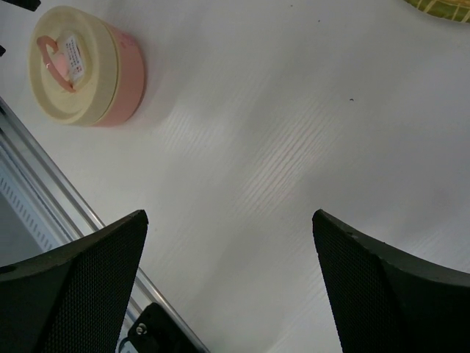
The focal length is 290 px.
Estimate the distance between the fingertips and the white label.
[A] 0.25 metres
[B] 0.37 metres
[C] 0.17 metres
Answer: A
